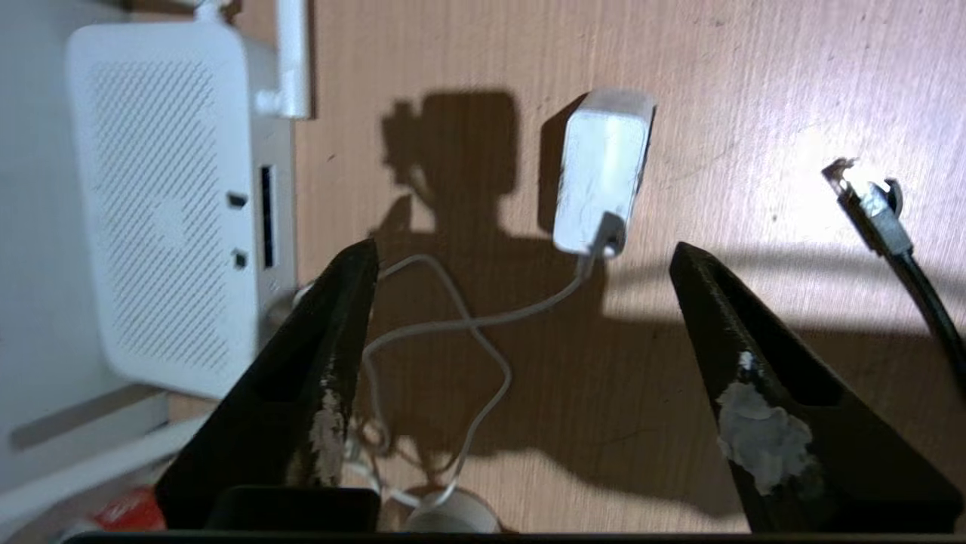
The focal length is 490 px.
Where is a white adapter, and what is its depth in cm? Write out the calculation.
Pixel: (608, 123)
Opposite edges: (561, 164), (640, 179)
Size in pixels = sqrt((640 - 561)^2 + (179 - 164)^2) = 80 px
Physical size: about 2.8 cm
Distance = focal length * physical size / size in pixels = 490 * 2.8 / 80 = 17.1 cm
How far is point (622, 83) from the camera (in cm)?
22.0
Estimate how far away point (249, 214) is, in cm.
25.2
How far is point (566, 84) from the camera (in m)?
0.23
